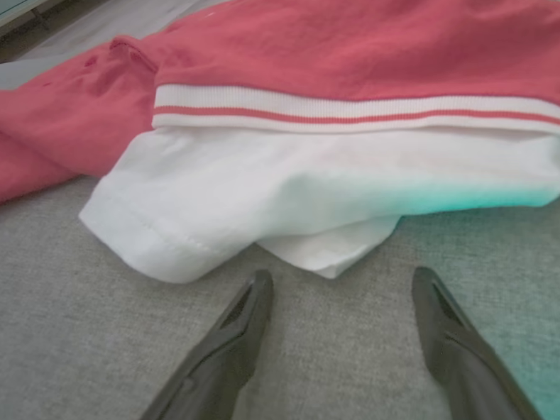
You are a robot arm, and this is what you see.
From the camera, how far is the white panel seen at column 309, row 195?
0.101 m
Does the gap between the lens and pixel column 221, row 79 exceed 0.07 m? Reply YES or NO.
YES
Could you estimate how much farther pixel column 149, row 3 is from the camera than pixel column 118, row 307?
1.927 m
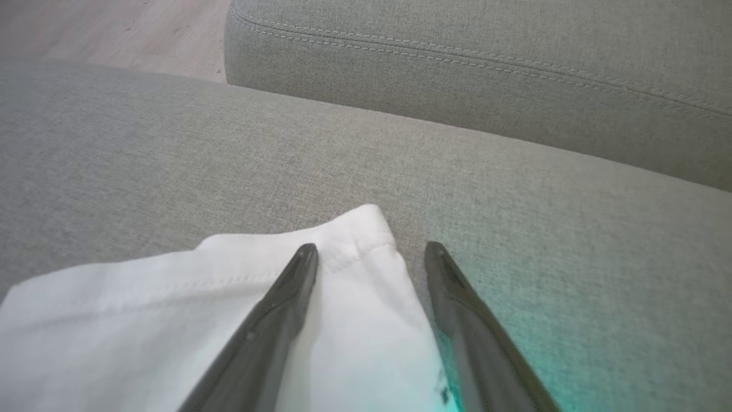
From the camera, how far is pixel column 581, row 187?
0.122 m
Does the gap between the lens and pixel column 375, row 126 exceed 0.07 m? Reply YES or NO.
YES
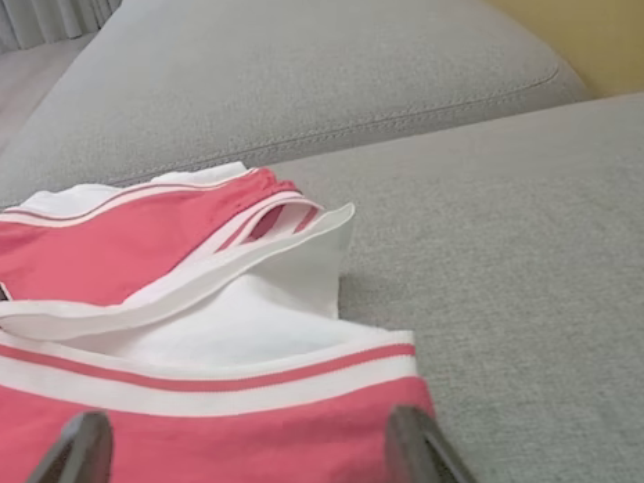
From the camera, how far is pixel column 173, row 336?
0.214 m
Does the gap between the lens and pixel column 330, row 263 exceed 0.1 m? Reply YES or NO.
YES
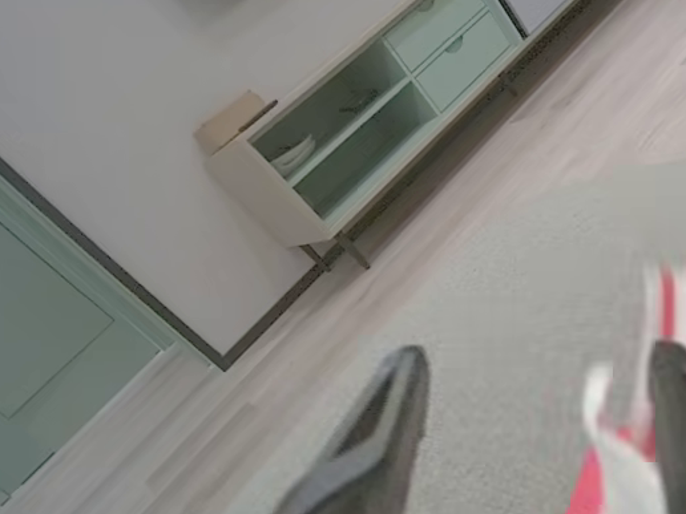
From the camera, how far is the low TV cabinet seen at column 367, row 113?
2.041 m
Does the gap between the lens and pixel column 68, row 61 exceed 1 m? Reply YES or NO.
YES
